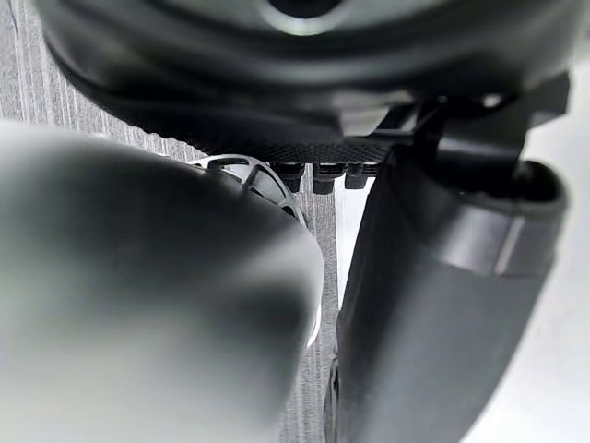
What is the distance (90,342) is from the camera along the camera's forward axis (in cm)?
4.9

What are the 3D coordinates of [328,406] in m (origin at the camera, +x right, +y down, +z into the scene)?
(0.006, 0.052, 0.084)

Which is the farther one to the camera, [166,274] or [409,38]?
[166,274]

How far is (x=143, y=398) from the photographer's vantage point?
0.050 metres

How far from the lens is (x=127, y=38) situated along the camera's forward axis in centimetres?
4.3

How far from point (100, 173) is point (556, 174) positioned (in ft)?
0.315

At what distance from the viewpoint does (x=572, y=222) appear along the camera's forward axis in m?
0.143

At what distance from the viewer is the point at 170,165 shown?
3.26 inches

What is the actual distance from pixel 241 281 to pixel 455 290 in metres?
0.054

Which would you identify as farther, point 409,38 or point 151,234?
point 151,234

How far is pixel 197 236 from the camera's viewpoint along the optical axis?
0.248 ft

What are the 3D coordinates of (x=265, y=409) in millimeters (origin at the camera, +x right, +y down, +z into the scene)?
(-11, 43, 68)

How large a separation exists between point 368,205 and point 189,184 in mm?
54

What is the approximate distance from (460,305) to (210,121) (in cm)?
6.2

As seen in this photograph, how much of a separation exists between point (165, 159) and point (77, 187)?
26 mm

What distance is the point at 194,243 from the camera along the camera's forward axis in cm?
7.4

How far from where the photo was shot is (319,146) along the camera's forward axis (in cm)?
7.0

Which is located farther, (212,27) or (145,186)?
(145,186)

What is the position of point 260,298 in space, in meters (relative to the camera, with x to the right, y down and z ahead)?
(-0.014, 0.018, 0.079)

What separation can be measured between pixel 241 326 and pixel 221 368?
1.1 centimetres

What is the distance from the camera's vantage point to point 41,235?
0.174 ft
